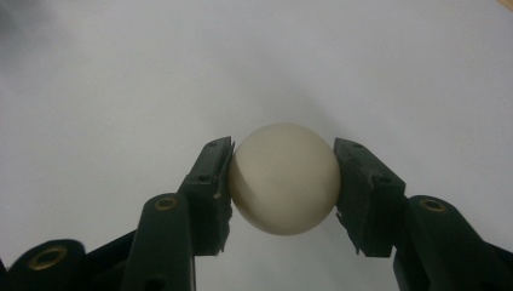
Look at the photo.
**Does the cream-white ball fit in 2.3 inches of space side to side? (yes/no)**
yes

